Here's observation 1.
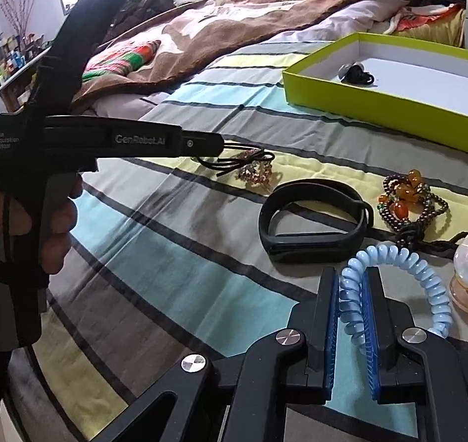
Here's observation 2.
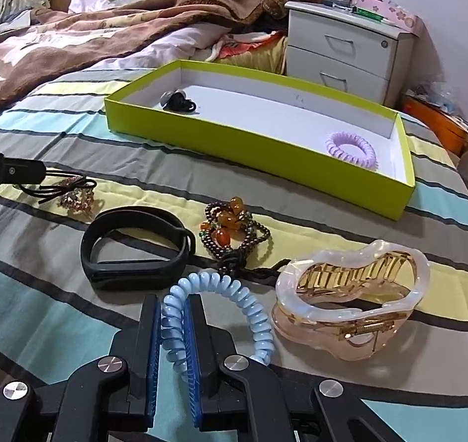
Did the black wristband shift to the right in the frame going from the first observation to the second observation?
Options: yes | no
no
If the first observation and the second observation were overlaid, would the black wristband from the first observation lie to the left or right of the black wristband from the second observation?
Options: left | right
right
